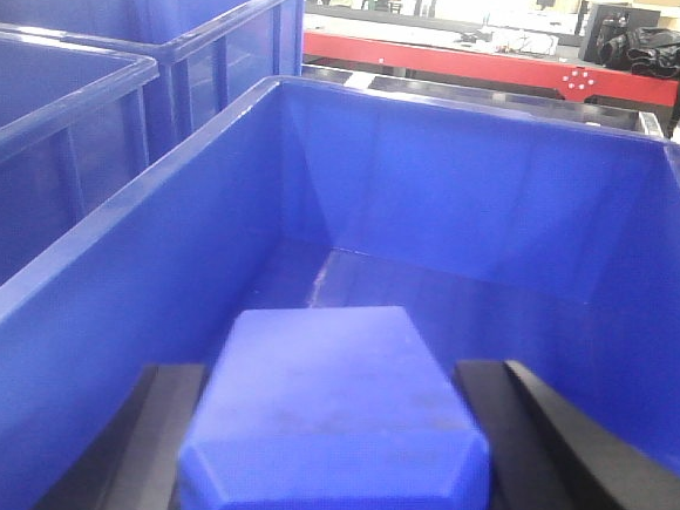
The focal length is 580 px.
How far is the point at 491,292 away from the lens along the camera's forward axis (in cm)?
55.7

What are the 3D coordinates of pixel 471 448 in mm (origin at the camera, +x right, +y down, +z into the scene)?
(17, 26, 78)

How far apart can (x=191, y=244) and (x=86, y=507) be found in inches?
13.73

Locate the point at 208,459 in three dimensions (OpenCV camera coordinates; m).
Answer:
(-0.017, 0.026, 0.074)

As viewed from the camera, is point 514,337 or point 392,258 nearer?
point 514,337

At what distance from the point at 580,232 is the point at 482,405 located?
470mm

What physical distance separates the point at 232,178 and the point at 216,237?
0.050 m

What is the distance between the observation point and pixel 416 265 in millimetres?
584

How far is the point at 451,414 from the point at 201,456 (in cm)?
3.5

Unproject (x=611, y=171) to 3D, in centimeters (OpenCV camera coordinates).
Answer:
(22.6, -7.0, 49.2)

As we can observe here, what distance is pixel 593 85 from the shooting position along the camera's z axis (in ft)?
4.120

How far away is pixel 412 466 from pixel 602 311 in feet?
1.586

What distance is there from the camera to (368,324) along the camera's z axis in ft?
0.365

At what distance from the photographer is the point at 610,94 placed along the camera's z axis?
124.5cm

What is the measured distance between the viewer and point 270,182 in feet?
1.793

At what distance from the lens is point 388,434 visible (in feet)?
0.262

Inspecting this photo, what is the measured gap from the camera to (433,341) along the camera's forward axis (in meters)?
0.497

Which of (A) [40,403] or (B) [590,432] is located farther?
(A) [40,403]

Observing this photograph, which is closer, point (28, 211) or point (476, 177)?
point (28, 211)

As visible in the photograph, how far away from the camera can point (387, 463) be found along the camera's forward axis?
75mm

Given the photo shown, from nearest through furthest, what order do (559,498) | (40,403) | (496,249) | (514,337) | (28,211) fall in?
1. (559,498)
2. (40,403)
3. (28,211)
4. (514,337)
5. (496,249)

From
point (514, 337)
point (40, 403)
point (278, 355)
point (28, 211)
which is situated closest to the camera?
point (278, 355)

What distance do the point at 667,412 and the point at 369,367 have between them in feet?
1.047
